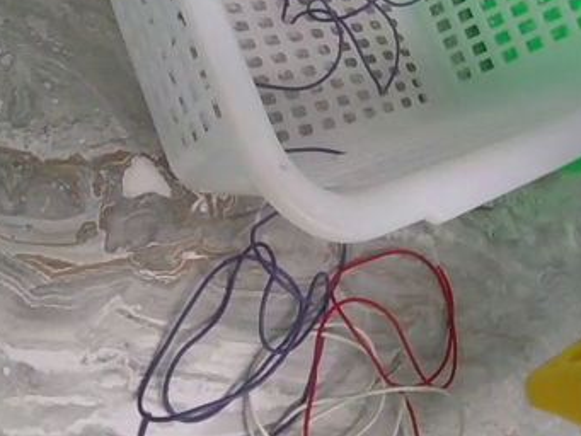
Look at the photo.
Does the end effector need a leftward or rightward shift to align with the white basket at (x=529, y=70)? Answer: Right.
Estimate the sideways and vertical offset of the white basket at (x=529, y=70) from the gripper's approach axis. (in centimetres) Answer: Right by 15.0 cm and down by 5.1 cm.
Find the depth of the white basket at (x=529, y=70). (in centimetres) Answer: 36.1 cm.
